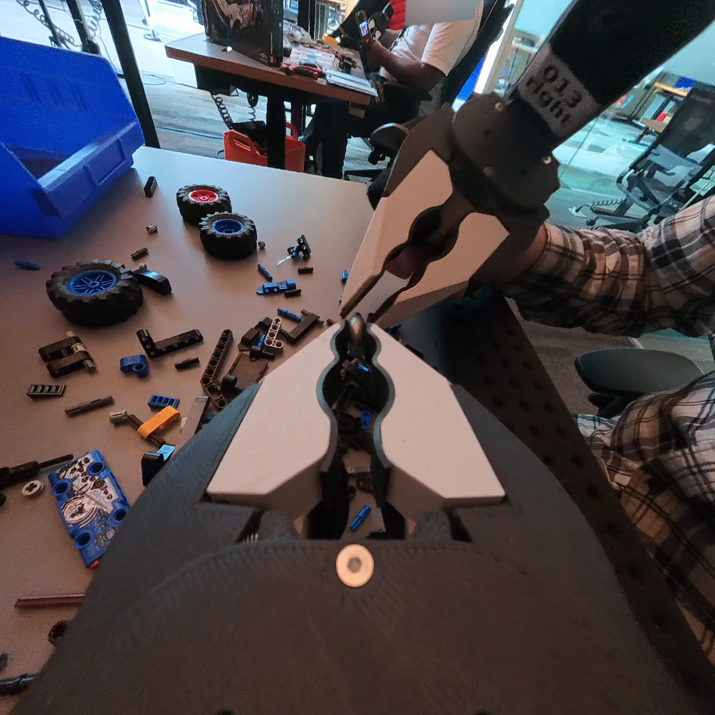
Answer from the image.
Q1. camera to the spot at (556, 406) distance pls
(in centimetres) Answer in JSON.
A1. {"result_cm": 24.0}

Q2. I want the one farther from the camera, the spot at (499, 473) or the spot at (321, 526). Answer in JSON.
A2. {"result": "spot at (321, 526)"}

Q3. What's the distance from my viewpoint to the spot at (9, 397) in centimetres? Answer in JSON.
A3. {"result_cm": 18.9}

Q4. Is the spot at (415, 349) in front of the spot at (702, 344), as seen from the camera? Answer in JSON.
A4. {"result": true}

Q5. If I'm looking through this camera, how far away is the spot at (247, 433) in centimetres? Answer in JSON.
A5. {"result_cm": 7.8}

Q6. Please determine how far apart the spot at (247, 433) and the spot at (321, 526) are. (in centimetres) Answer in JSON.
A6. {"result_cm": 12.1}

